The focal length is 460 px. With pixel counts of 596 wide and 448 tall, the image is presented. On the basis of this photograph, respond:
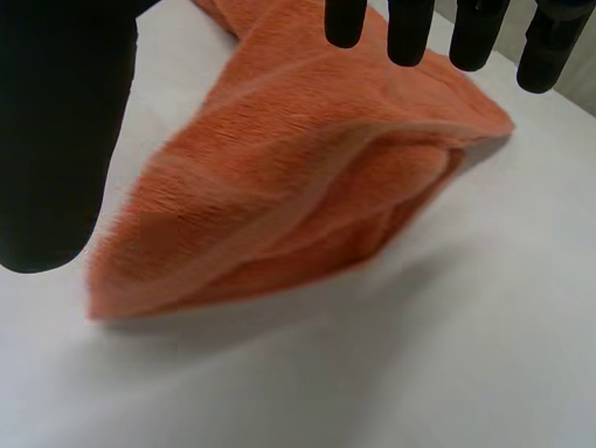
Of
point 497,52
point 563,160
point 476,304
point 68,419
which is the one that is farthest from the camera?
point 497,52

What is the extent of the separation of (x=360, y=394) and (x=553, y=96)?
0.537m

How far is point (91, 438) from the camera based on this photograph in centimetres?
16.1

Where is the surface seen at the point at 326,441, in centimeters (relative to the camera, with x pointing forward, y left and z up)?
(17.5, -1.1, -8.3)

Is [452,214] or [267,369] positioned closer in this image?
[267,369]

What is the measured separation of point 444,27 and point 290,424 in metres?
0.622

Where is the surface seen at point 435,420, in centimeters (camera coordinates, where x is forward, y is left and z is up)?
(19.1, -5.8, -8.3)

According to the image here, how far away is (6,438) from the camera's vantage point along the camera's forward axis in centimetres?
15.7

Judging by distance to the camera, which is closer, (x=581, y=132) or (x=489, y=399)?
(x=489, y=399)

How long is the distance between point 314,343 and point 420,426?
56mm

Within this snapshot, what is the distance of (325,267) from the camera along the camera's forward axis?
0.755 feet

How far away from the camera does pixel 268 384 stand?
7.32 inches

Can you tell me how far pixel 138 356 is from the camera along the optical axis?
0.603 ft

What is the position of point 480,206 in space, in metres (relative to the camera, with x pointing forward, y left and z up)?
(0.314, -0.127, 0.012)

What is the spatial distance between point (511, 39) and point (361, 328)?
0.577 meters

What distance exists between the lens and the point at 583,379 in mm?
226

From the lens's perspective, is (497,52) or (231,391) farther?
(497,52)

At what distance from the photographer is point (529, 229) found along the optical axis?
1.016ft

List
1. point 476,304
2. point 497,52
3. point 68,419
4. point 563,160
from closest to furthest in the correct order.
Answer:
point 68,419 < point 476,304 < point 563,160 < point 497,52

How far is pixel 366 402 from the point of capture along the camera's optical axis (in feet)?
0.622

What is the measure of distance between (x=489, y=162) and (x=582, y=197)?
8.9 cm

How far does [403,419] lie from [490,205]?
18.6cm

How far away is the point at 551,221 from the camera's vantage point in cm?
32.8
